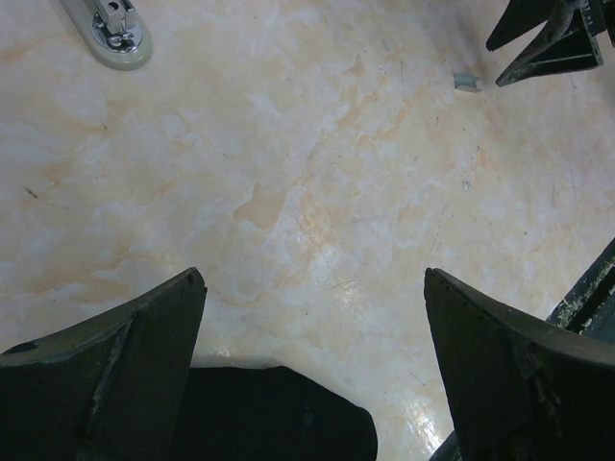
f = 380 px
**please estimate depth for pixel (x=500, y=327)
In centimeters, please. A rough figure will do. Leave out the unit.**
9

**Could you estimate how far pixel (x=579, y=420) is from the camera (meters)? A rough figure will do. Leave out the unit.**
0.06

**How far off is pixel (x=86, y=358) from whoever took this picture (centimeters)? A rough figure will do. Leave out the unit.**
7

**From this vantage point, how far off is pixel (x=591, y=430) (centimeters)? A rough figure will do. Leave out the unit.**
6

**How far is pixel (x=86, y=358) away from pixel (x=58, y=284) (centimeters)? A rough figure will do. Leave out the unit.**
17

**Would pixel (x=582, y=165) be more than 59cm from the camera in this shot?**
No

